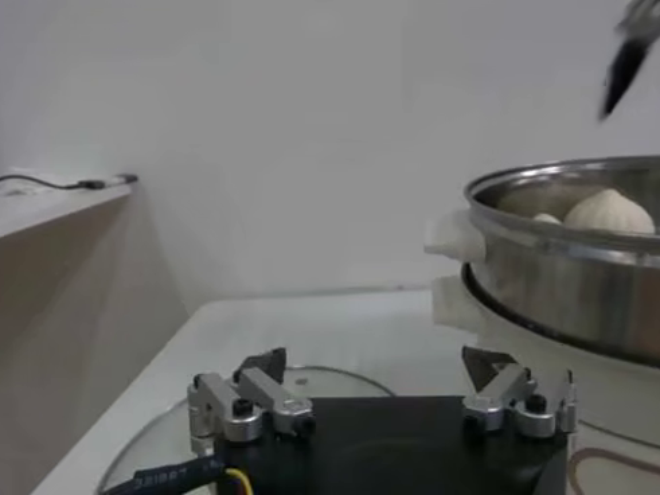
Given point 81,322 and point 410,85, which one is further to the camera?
point 81,322

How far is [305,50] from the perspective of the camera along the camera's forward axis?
630 millimetres

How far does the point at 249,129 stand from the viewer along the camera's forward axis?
0.68 m

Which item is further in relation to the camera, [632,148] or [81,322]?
[81,322]

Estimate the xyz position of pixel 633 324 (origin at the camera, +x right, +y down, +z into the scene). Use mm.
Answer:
(162, 41, 225)

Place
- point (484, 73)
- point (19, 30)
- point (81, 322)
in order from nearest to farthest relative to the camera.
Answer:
point (484, 73)
point (19, 30)
point (81, 322)

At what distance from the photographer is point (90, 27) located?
660mm

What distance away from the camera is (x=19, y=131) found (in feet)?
2.36

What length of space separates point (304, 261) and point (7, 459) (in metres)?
0.76

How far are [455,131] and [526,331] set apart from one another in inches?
16.86

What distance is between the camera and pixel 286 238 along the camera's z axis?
71.8cm

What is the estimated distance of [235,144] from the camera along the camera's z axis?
683mm

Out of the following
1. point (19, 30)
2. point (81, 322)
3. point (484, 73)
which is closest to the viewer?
point (484, 73)

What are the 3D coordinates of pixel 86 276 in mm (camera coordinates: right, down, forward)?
(-417, 50, 775)

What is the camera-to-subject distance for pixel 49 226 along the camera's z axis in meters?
0.75

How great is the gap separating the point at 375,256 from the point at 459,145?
0.692 feet

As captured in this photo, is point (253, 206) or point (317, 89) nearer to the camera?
point (317, 89)

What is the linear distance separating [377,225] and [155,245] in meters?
0.37

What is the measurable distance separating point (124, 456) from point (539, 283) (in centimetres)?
39.7

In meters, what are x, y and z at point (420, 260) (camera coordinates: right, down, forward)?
(0.145, 0.020, 0.701)

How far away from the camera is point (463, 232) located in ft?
1.05

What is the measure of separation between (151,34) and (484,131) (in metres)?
0.50

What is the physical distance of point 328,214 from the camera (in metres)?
0.70
